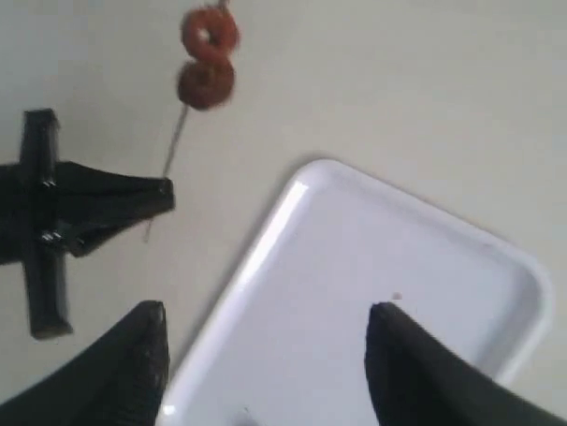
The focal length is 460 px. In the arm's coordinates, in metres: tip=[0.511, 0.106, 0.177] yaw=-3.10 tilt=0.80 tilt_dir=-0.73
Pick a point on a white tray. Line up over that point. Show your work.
White tray: pixel (345, 243)
Going straight down, the gripper lands at: (457, 307)
Error right in the image: about -0.073 m
Error up in the image: about 0.041 m
Image right, in the arm's axes = (cos(yaw), sin(yaw)) = (cos(-3.10), sin(-3.10)) = (-0.999, -0.042)
Image up, in the arm's axes = (-sin(yaw), cos(yaw)) = (0.042, -0.999)
Move = error right * image right + error up * image up = -0.073 * (-0.999, -0.042) + 0.041 * (0.042, -0.999) = (0.075, -0.038) m
Goal = tip + move = (0.511, 0.106) + (0.075, -0.038) = (0.586, 0.068) m
Length of the move = sqrt(0.075^2 + (-0.038)^2) = 0.084 m
Lined up already (within 0.02 m)? 0.084 >= 0.02, so no
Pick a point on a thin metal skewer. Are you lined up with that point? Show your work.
Thin metal skewer: pixel (181, 122)
Going straight down, the gripper lands at: (457, 307)
Error right in the image: about -0.262 m
Error up in the image: about 0.174 m
Image right, in the arm's axes = (cos(yaw), sin(yaw)) = (cos(-3.10), sin(-3.10)) = (-0.999, -0.042)
Image up, in the arm's axes = (-sin(yaw), cos(yaw)) = (0.042, -0.999)
Move = error right * image right + error up * image up = -0.262 * (-0.999, -0.042) + 0.174 * (0.042, -0.999) = (0.269, -0.163) m
Goal = tip + move = (0.511, 0.106) + (0.269, -0.163) = (0.780, -0.057) m
Length of the move = sqrt(0.269^2 + (-0.163)^2) = 0.315 m
Lined up (within 0.02 m)? 0.315 >= 0.02, so no
